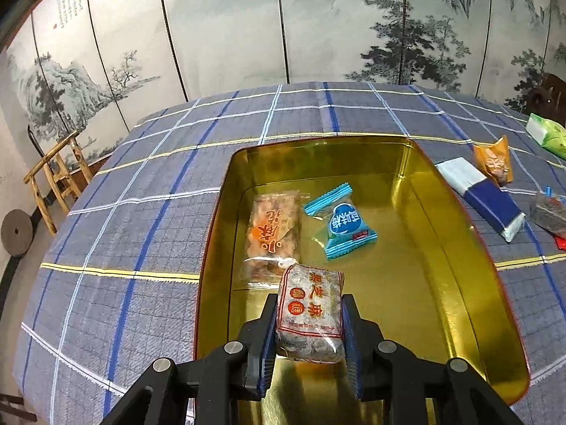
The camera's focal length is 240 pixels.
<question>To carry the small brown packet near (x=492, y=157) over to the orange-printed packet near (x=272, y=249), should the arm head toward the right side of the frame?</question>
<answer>no</answer>
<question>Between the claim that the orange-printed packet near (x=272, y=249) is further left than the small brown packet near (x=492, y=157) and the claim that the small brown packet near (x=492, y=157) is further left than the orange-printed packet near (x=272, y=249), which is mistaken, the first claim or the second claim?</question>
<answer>the second claim</answer>
